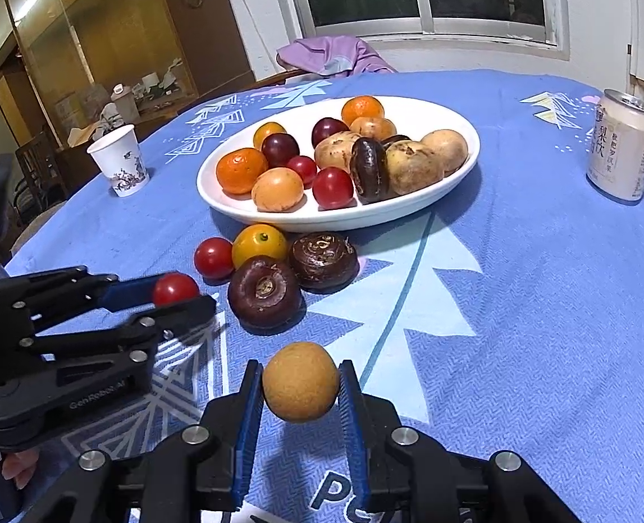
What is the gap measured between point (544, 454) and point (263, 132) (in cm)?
35.1

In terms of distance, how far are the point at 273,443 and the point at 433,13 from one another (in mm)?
1558

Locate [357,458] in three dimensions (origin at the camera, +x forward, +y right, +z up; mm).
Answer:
(73, 9, -47)

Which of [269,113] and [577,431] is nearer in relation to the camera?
[577,431]

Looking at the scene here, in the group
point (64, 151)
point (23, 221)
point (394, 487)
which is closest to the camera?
point (394, 487)

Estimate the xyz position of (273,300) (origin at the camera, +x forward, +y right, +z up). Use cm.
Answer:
(18.9, -2.7, -2.1)

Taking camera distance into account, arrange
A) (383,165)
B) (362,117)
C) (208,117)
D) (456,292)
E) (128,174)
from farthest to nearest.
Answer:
(208,117) → (128,174) → (362,117) → (383,165) → (456,292)

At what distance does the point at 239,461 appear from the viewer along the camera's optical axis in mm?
67

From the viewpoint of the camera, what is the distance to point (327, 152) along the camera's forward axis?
27.8 centimetres

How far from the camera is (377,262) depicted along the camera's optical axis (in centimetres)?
22.4

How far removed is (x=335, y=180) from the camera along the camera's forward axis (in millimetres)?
241

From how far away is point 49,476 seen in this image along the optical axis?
0.431 ft

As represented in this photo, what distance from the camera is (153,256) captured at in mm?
282

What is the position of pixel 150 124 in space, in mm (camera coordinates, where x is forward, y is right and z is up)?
(1132, -644, 534)

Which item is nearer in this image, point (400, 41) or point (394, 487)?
point (394, 487)

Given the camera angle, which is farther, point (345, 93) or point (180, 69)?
point (180, 69)

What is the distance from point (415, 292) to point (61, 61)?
81.25 inches

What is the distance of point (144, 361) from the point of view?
0.125 metres

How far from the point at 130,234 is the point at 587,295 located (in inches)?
15.76

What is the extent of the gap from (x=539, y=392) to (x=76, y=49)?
2.047m

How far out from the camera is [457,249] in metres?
0.218

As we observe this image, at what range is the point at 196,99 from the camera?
113.9 cm

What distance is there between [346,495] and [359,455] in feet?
0.242
